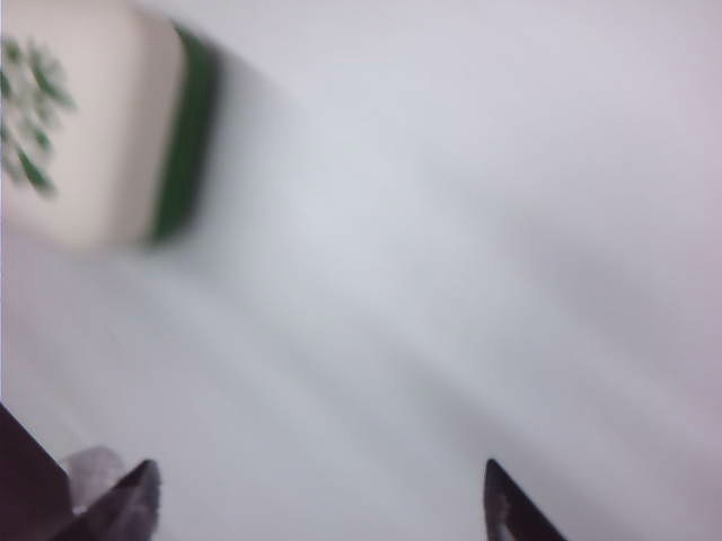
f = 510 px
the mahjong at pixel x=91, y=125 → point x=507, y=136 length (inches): 6.0
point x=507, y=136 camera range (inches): 7.7
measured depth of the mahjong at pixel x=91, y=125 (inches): 7.4
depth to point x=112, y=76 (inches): 7.3
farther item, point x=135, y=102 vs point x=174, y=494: point x=174, y=494
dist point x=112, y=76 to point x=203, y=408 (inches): 6.1
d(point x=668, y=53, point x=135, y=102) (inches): 7.4
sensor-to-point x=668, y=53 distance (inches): 6.9
